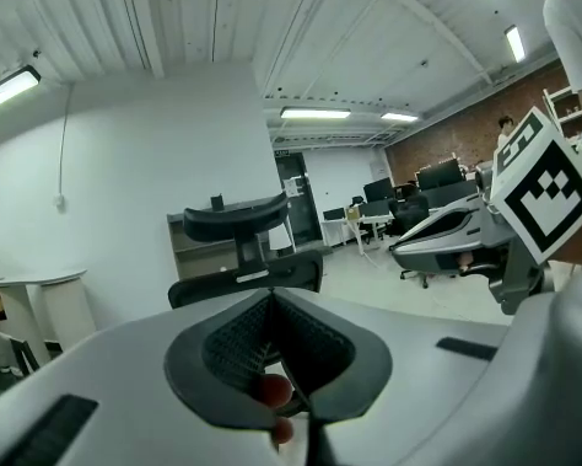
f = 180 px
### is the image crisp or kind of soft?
a bit soft and blurry

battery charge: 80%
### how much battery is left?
the battery is at 80%.

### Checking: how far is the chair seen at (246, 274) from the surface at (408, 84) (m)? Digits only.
4.06

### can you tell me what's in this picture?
it's a wide-angle view of an office with white walls, desks, monitors and black chairs, with a dark gripper up close and another gripper carrying a black and white marker cube on the right.

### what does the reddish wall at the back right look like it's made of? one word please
brick

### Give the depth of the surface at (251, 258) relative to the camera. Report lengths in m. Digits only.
0.49

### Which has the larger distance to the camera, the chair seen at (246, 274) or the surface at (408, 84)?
surface at (408, 84)

